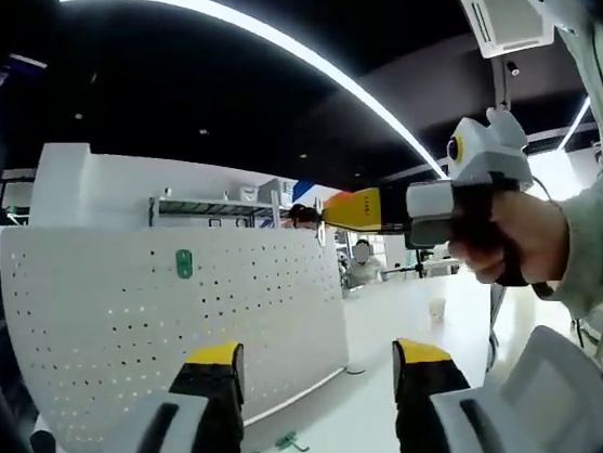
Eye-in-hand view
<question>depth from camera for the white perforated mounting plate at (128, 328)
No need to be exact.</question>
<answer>23 cm, roughly.</answer>
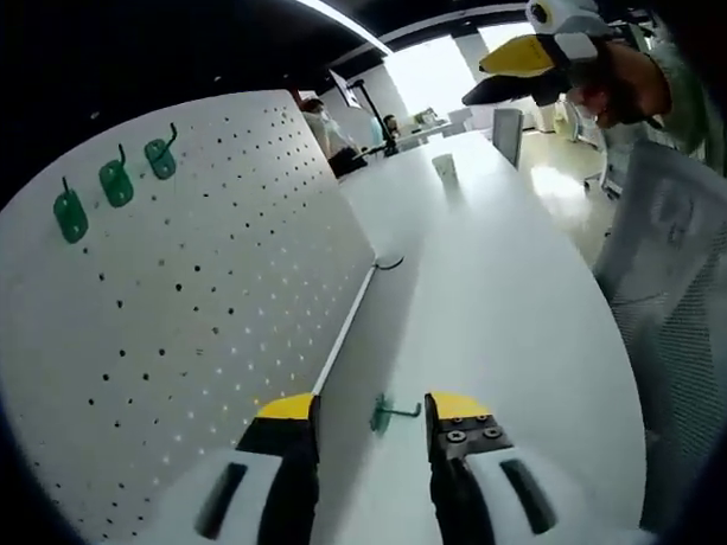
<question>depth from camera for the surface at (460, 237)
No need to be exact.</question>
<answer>43 cm, roughly.</answer>
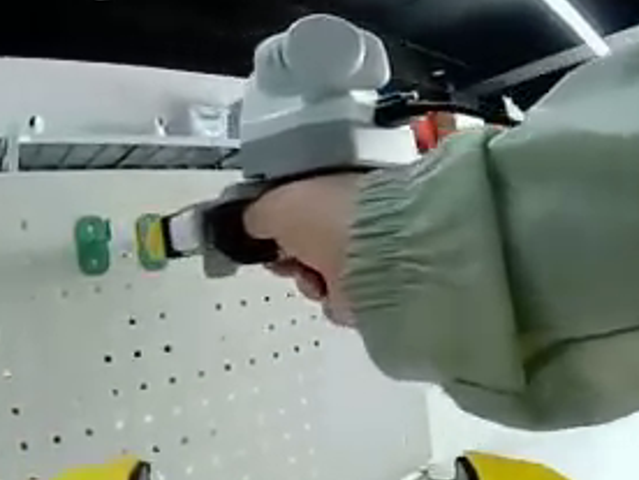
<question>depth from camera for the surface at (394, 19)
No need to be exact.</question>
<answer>358 cm, roughly.</answer>
